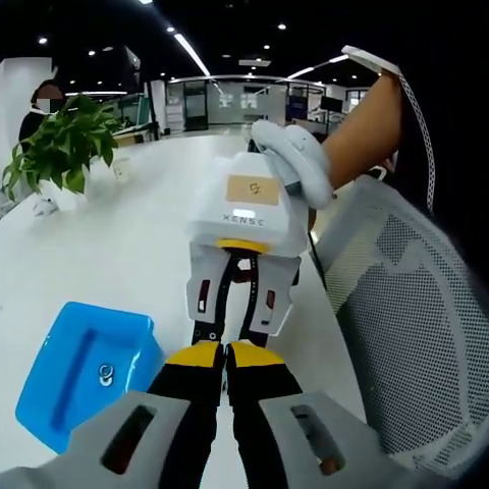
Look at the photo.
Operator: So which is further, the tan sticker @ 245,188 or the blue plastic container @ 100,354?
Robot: the blue plastic container
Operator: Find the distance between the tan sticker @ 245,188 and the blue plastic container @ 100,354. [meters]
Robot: approx. 0.24 meters
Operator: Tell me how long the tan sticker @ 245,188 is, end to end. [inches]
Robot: approx. 1 inch
